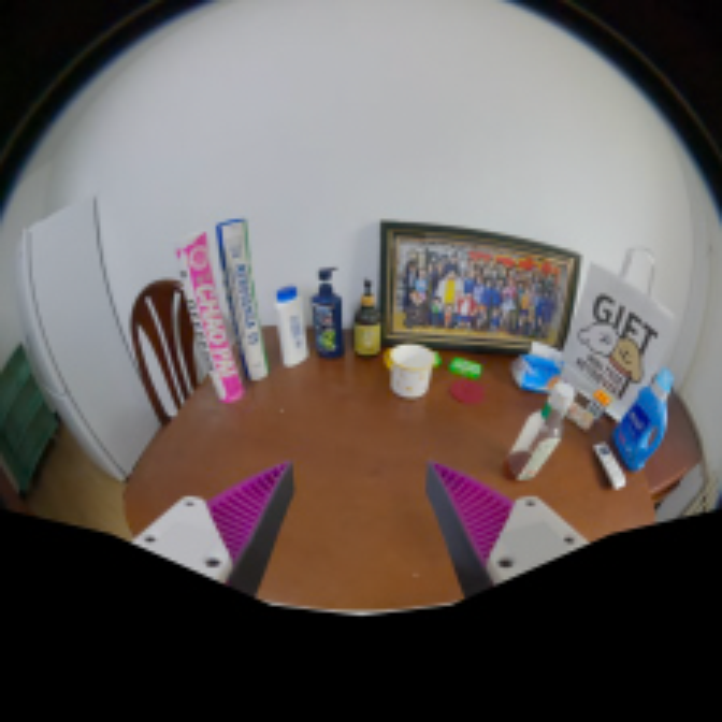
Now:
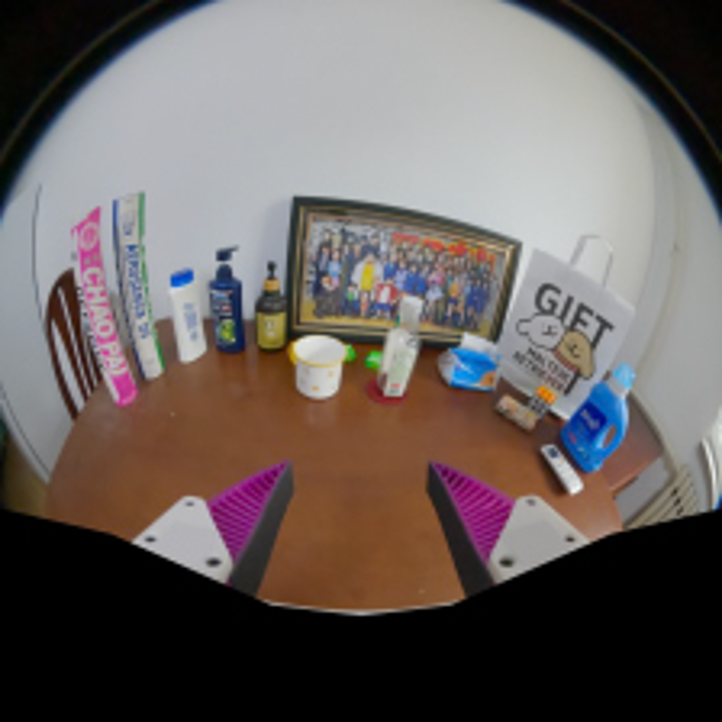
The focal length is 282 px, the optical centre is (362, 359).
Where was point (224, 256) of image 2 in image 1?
[325, 275]
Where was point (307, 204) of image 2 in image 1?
[394, 228]
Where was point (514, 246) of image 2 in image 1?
[574, 259]
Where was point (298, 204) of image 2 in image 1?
[385, 228]
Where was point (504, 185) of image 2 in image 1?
[561, 201]
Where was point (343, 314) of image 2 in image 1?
[429, 324]
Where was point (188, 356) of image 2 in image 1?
[292, 360]
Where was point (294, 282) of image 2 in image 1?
[387, 296]
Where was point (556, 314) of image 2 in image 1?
[610, 323]
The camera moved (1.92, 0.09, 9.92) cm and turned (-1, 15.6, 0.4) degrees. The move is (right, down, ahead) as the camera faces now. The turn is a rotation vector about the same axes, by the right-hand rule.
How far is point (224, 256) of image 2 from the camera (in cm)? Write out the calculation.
In image 1: (325, 275)
Lens distortion: too large to triangulate
Depth ≈ 48.9 cm
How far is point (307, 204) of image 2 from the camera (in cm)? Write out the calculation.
In image 1: (394, 228)
Lens distortion: too large to triangulate
Depth ≈ 54.1 cm
